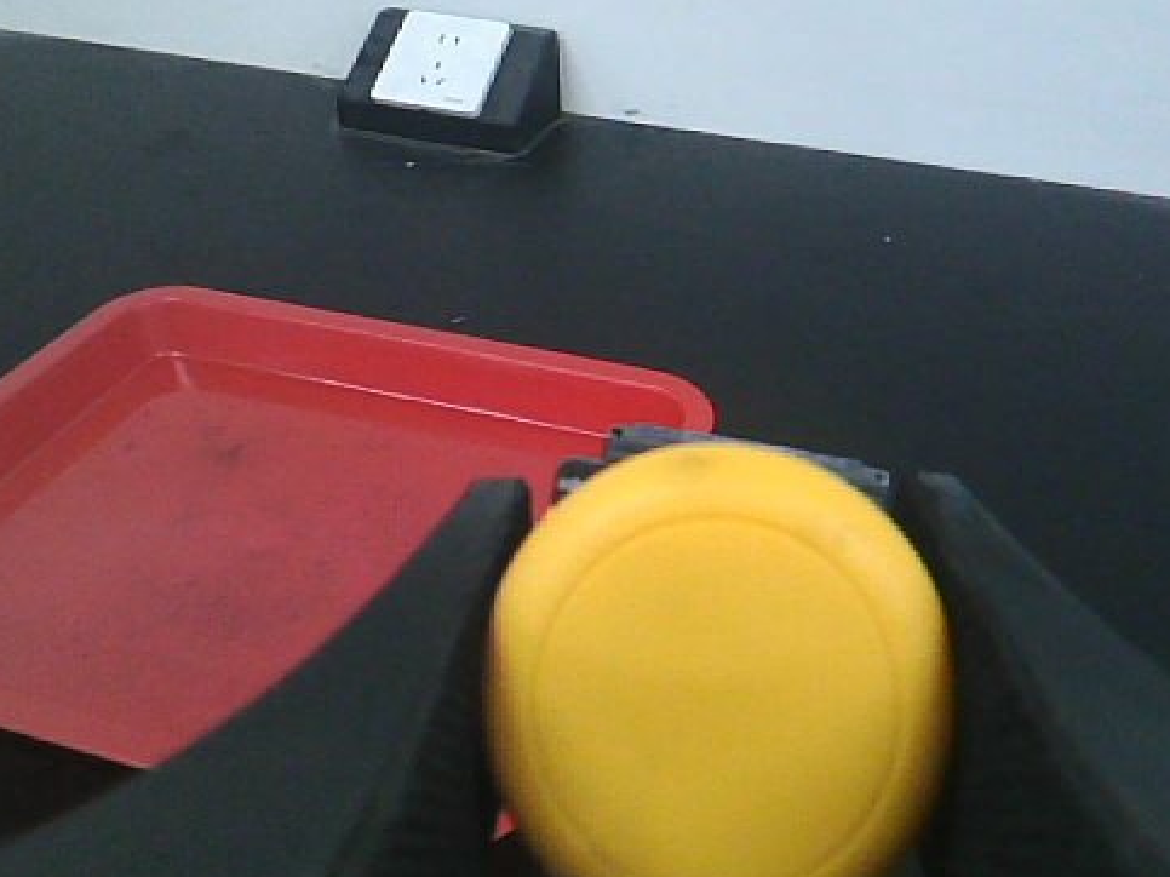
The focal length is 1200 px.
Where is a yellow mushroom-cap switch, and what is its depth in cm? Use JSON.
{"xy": [720, 674], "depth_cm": 9.3}
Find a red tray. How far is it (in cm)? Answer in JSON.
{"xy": [192, 485], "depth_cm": 56.0}
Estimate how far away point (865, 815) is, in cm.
9.3
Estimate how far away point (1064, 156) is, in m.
0.879
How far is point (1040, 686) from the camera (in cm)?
8.0
